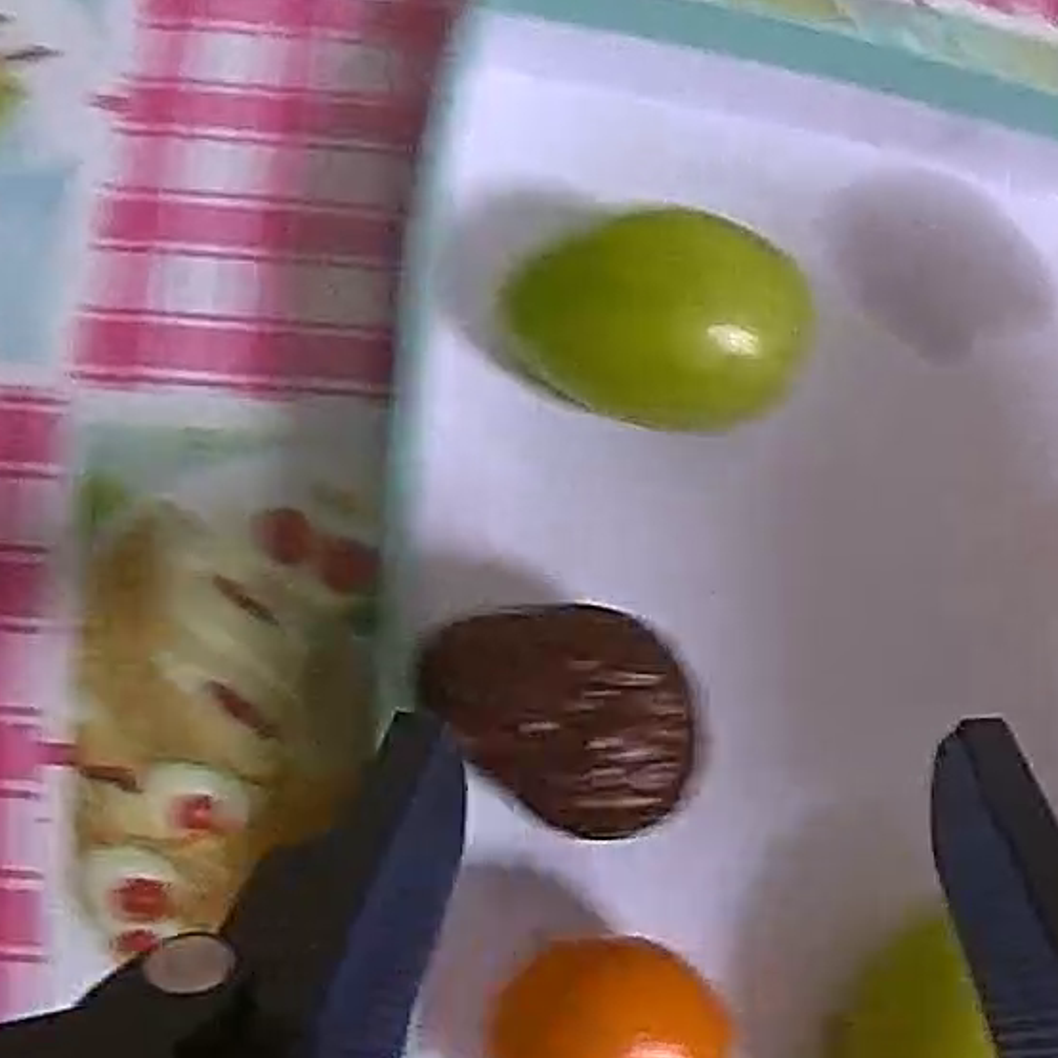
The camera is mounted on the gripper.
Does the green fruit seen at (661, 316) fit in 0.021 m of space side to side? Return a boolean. false
